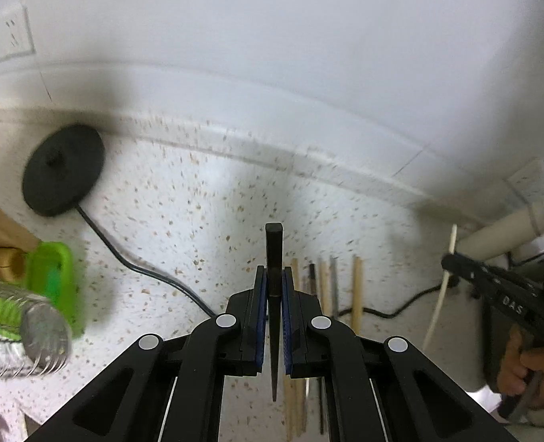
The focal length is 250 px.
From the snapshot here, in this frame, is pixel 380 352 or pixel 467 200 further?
pixel 467 200

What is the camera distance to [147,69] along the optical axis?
230 mm

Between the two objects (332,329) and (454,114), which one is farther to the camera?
(454,114)

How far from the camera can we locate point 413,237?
1.273 feet

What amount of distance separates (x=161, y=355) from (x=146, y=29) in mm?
292

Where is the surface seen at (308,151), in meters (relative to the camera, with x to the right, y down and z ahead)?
(0.051, -0.097, 0.334)

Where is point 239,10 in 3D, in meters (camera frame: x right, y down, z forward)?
(-0.031, -0.197, 0.167)

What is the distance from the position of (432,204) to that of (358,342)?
0.426m

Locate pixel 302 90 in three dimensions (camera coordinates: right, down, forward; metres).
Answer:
(0.035, -0.148, 0.251)

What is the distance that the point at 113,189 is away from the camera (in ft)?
0.941

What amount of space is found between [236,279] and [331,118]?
22.9cm

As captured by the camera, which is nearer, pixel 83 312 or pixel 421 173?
pixel 83 312

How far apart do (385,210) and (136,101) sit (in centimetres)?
42.7

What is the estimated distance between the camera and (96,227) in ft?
0.834

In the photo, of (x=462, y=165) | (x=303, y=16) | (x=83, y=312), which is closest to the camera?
(x=303, y=16)

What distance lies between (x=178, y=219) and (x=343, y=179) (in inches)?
9.78

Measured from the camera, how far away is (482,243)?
33.9 cm

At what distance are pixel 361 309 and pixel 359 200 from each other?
0.174 metres

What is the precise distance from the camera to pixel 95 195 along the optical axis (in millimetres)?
275

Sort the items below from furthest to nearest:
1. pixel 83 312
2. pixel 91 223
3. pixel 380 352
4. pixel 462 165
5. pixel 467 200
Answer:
pixel 467 200 → pixel 462 165 → pixel 91 223 → pixel 83 312 → pixel 380 352

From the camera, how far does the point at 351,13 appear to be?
15.6 cm

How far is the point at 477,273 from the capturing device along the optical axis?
0.163 meters

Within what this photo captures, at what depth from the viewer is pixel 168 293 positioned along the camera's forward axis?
0.849 ft
